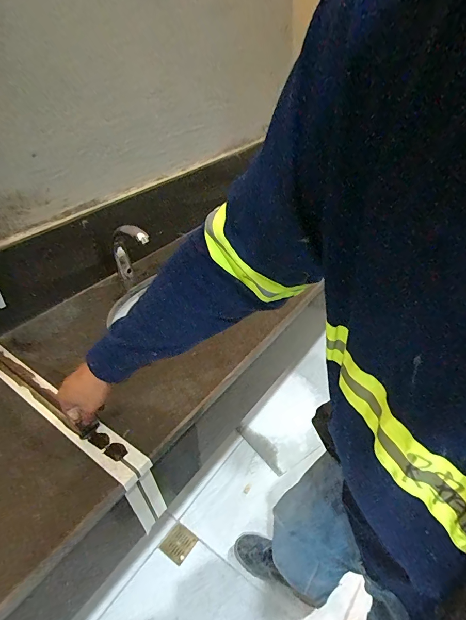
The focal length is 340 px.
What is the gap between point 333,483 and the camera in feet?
1.830

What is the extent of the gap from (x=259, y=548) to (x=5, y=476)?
84.8 centimetres

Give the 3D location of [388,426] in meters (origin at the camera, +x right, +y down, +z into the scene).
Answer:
(0.114, 0.087, 0.248)

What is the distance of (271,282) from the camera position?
0.359m

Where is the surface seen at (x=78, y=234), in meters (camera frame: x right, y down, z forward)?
(-0.441, -0.211, 0.992)

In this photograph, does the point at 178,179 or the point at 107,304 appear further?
the point at 178,179

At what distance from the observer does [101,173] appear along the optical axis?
100.8 centimetres

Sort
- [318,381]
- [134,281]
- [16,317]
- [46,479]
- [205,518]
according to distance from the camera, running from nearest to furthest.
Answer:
[46,479] < [16,317] < [134,281] < [205,518] < [318,381]

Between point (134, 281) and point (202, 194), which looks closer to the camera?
point (134, 281)

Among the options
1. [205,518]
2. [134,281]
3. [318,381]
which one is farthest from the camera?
[318,381]

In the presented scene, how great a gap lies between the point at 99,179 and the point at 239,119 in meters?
0.735

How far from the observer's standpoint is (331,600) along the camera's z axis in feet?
3.212

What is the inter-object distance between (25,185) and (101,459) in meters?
0.699

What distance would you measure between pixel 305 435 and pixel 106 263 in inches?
42.54

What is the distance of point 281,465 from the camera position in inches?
54.50

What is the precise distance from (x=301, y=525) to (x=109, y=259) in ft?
2.913

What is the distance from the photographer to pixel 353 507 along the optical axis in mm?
483

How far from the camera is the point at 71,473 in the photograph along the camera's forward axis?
0.548 metres

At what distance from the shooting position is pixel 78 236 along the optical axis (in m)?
0.993

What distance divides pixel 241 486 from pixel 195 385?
85.0 centimetres

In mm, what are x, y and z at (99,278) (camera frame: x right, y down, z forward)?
(-410, -95, 1062)

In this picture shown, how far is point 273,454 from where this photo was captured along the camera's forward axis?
1.415 m

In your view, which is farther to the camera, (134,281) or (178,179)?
(178,179)
